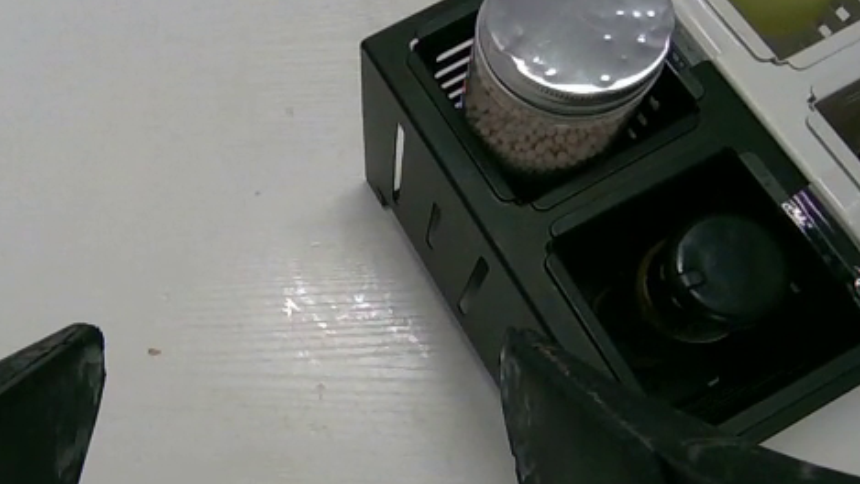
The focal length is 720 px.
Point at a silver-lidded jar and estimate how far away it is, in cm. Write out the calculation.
Pixel: (576, 24)
Endpoints: (485, 3), (636, 107)
Size in the image = √((636 - 485)² + (107 - 3)²) = 183 px
Actual size ≈ 5.6 cm
Depth = focal length × actual size / size in the image = 720 × 5.6 / 183 = 22.0 cm
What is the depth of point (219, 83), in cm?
42.0
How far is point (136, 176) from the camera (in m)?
0.41
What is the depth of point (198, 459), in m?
0.36
